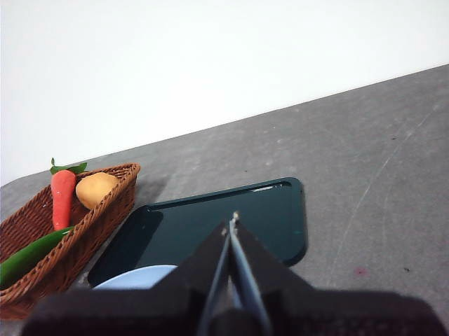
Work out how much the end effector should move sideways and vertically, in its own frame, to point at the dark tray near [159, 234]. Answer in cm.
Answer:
left 9.6 / down 16.9
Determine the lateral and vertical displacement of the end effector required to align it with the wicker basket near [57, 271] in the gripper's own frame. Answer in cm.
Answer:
left 19.6 / down 16.9
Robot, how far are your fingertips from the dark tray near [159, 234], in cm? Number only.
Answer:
32.7
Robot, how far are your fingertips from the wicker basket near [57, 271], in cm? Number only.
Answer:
32.1
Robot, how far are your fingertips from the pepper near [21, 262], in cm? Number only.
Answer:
41.0
